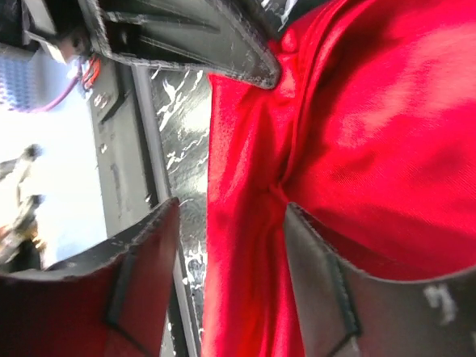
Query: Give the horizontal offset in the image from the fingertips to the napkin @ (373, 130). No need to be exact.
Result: 6 cm right
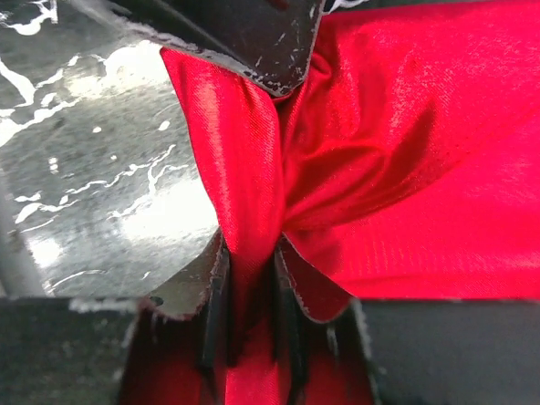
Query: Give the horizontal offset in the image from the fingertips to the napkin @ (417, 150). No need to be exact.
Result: 6 cm right
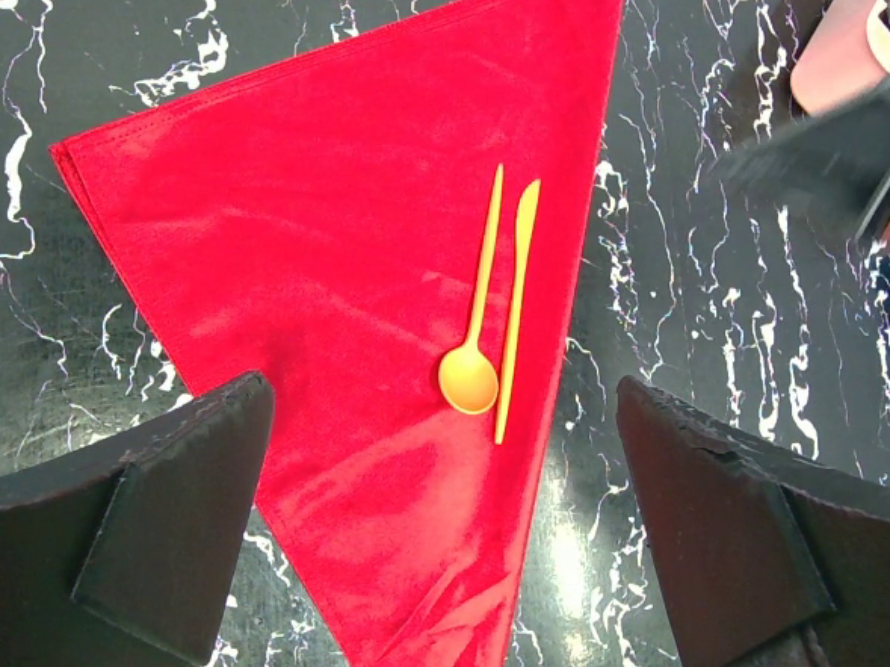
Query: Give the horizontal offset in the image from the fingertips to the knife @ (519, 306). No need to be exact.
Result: 4 cm right
